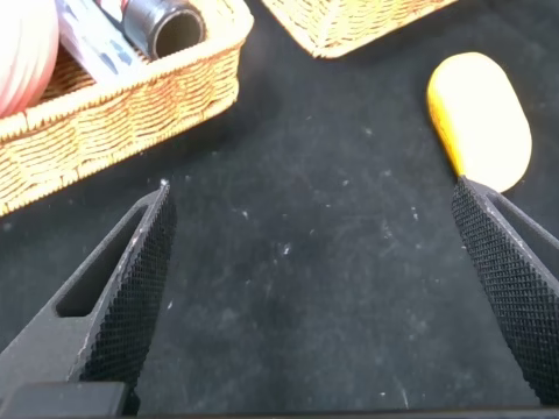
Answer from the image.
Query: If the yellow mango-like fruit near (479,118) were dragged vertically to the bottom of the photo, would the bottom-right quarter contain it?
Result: Yes.
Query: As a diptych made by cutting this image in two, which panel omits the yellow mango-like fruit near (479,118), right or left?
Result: Left.
